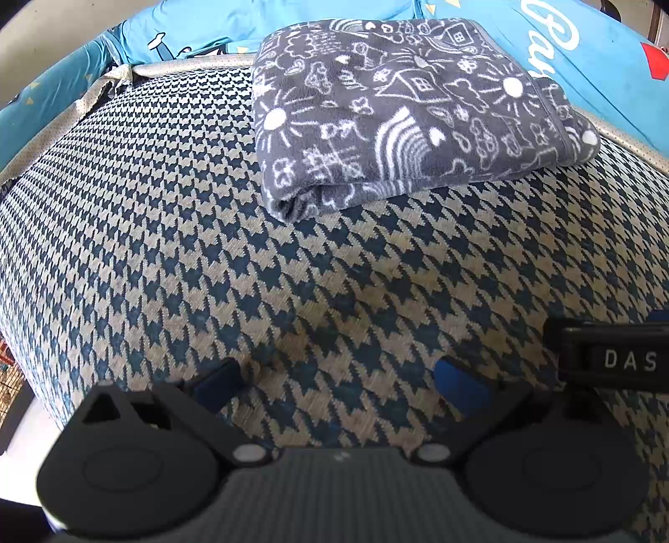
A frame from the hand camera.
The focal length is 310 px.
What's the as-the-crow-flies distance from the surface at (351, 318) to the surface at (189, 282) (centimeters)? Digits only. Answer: 10.8
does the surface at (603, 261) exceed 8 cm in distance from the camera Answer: Yes.
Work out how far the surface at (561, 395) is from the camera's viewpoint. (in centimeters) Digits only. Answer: 7.3
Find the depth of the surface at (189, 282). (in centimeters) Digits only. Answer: 18.6
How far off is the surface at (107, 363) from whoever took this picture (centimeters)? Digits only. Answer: 15.7
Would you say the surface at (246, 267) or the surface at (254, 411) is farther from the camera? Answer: surface at (246, 267)
